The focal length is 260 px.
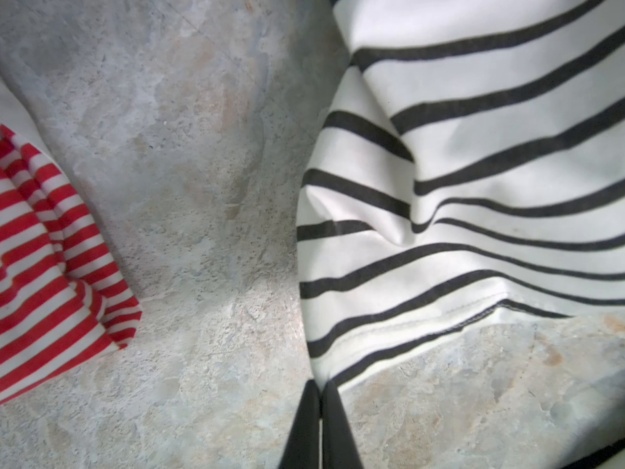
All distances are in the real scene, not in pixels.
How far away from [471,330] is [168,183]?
0.617 feet

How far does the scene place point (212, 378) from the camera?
0.160 meters

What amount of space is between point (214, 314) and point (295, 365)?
0.186ft

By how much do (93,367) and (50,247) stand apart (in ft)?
0.269

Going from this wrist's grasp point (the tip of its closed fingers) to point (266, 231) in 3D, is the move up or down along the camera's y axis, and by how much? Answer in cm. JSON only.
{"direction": "up", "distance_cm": 5.4}

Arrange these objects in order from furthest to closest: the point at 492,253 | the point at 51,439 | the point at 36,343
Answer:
the point at 51,439 → the point at 492,253 → the point at 36,343

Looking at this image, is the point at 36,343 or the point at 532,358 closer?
the point at 36,343

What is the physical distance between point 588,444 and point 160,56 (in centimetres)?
35.8

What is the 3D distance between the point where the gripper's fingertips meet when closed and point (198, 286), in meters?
0.086

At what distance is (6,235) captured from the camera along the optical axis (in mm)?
108

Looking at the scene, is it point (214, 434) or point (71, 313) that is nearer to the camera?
point (71, 313)

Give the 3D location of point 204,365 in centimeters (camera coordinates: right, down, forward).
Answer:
(-6.5, 7.3, 15.7)

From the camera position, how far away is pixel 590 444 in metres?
0.189

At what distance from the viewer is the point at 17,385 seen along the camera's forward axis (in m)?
0.113

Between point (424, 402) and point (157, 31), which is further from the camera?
point (424, 402)

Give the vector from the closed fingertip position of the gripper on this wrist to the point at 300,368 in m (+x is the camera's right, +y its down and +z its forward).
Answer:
(-0.008, 0.025, 0.068)

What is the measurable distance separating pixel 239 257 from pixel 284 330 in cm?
4.9

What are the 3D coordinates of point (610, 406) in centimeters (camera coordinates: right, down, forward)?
(21.3, 11.5, 18.1)

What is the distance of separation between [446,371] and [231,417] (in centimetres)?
14.1

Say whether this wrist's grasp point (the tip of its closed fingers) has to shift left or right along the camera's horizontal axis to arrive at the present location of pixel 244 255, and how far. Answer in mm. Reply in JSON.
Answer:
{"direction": "left", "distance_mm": 37}

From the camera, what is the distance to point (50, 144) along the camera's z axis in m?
0.126

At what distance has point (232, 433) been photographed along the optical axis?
170 mm

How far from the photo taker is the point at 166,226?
0.137m

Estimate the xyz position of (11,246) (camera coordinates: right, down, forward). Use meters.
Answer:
(-0.121, 0.005, 0.108)

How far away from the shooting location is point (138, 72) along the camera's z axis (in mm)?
120

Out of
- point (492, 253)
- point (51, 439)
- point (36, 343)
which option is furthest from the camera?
point (51, 439)

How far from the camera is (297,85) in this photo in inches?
4.88
